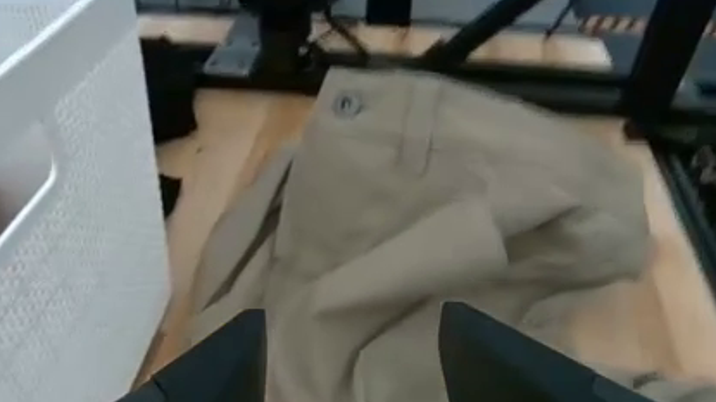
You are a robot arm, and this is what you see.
So how far away from us is the point at (504,283) in this picture?
Answer: ~13.6 inches
How far does the point at (90,168) lie from the point of view of this shot?
Answer: ~9.5 inches
Estimate the real-world distance between the point at (332,352) and the point at (558,399).
Answer: ~10.0 inches
